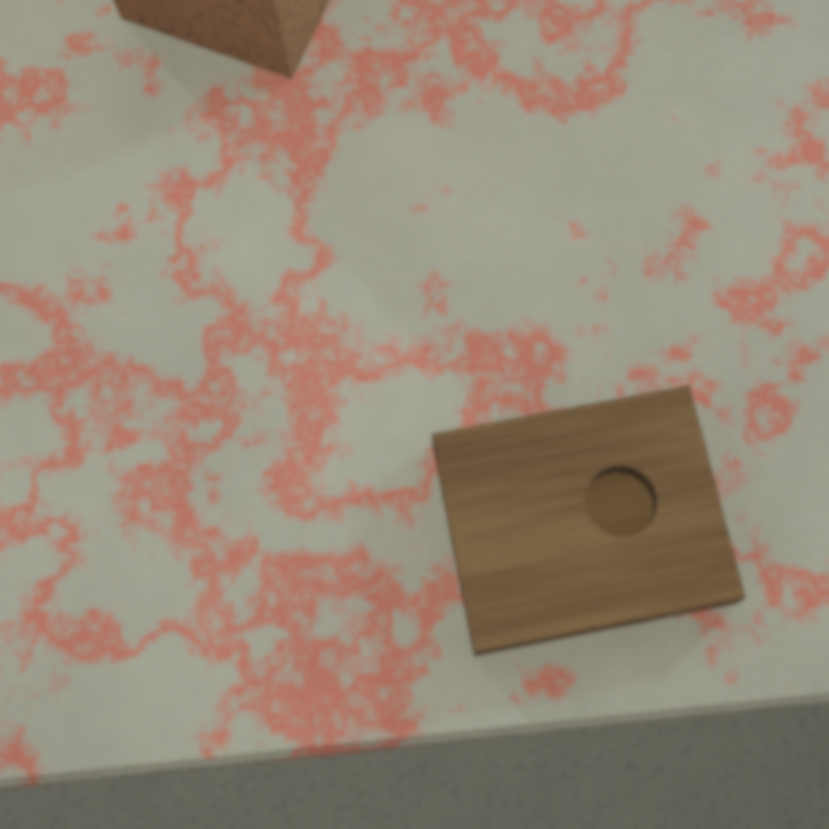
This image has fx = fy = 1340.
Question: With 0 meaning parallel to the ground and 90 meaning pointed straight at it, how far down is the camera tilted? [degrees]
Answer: 75°

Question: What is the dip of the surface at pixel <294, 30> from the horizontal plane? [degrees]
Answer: 90°

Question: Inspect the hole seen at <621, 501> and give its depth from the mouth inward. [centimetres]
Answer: 0.8 centimeters

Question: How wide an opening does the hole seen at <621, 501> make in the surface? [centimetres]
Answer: 1.8 centimeters

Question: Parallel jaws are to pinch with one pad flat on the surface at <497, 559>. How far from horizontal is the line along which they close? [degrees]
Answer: 90°

